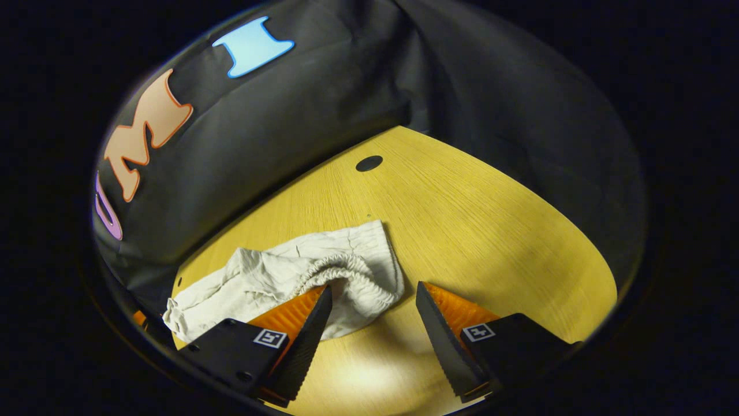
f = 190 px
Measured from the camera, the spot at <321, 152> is 41.4 centimeters away.
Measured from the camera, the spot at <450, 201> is 19.8 centimeters away.
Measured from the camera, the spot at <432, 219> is 19.2 centimeters away.
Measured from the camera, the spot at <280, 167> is 39.8 centimeters away.
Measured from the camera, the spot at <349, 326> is 13.3 centimeters away.
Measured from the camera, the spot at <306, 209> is 32.0 centimeters away.
